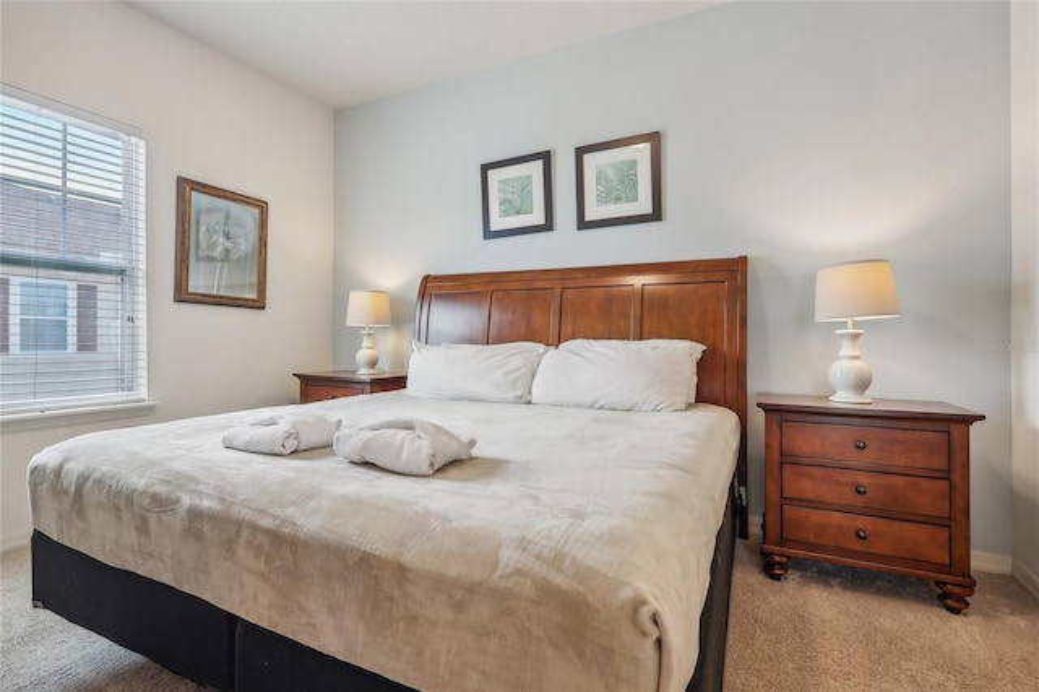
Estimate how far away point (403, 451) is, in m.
1.198
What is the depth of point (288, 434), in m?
1.372
